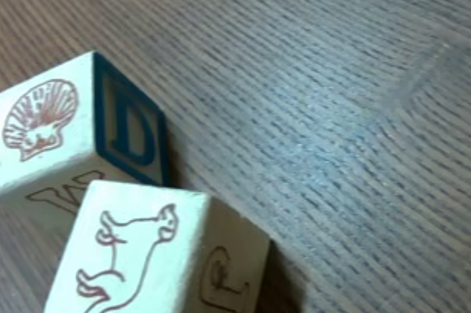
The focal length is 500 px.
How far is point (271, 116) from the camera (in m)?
0.130
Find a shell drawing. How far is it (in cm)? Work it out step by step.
Position in the image: (44, 110)
Endpoints: (22, 160), (56, 79)
Size in the image = sqrt((56 - 22)^2 + (160 - 79)^2) = 88 px
Physical size: about 2.0 cm
Depth = focal length * physical size / size in the image = 500 * 2.0 / 88 = 11.4 cm
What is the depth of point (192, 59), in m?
0.148
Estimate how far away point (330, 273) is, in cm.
10.9
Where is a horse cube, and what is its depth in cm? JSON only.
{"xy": [154, 292], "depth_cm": 8.7}
